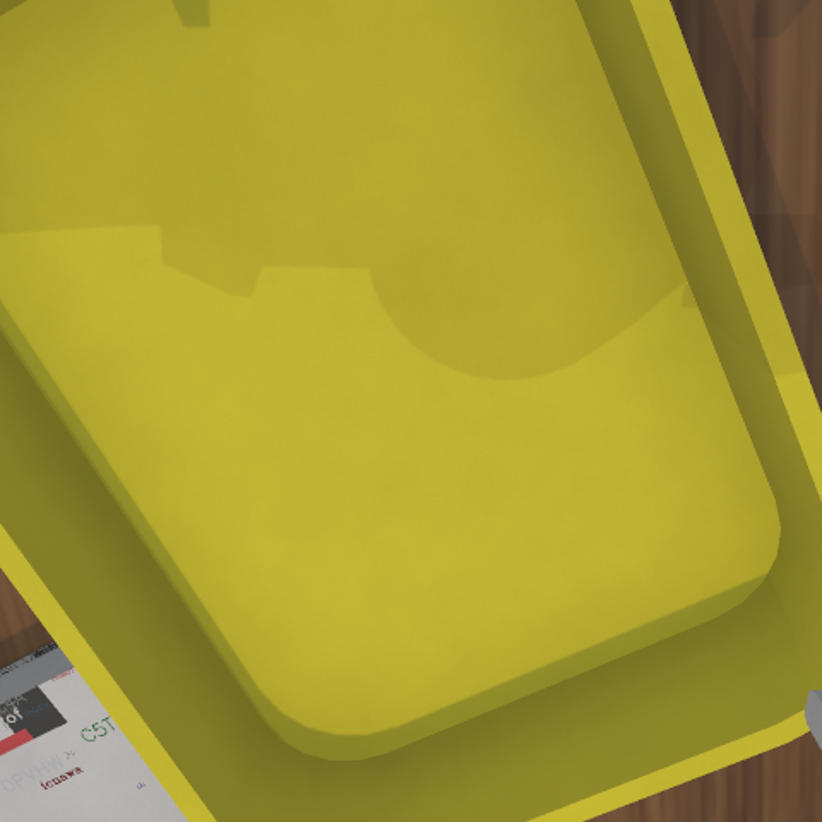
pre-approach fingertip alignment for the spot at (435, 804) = 0.3 inches to the right, 5.5 inches down
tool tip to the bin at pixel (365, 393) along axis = 6.3 inches
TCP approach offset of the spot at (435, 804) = 4.9 inches
